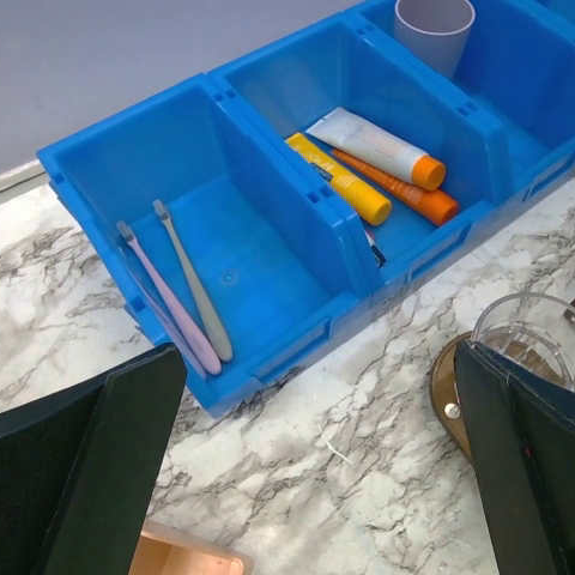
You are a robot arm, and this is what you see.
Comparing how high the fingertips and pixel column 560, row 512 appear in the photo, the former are higher.
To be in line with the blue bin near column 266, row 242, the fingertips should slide 6 cm to the left.
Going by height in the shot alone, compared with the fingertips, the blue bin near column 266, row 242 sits higher.
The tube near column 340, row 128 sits 40 cm from the gripper's fingertips.
